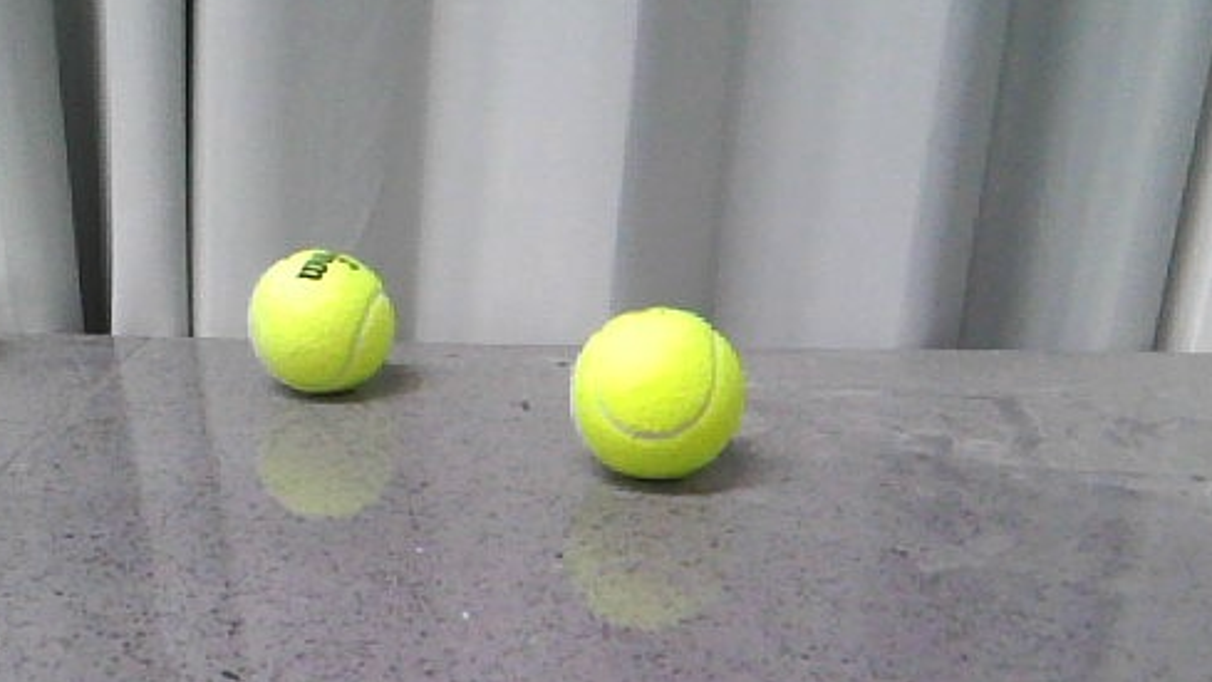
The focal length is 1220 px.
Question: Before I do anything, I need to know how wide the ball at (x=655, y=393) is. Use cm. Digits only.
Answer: 6.7

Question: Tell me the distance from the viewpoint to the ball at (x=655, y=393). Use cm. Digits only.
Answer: 45.6

